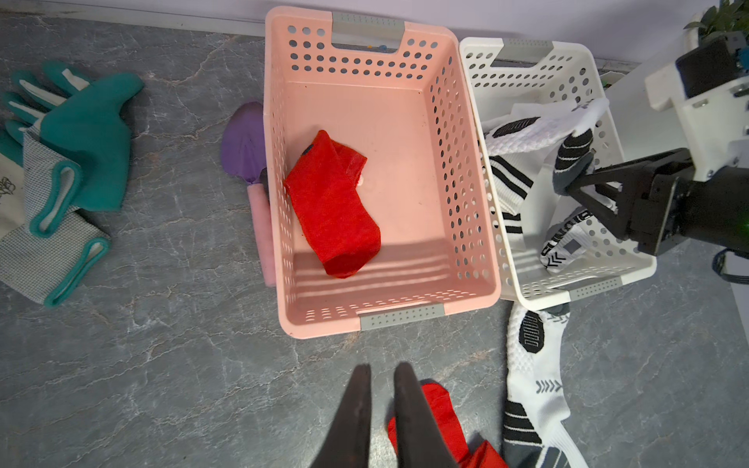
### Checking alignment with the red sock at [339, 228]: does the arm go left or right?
left

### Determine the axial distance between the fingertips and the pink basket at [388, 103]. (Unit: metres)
0.334

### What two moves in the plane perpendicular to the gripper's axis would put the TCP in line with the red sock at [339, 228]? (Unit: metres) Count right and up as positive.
(-0.042, -0.042)

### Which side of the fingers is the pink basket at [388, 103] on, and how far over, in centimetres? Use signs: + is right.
1.6

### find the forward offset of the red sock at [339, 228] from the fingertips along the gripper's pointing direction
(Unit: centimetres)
19.9

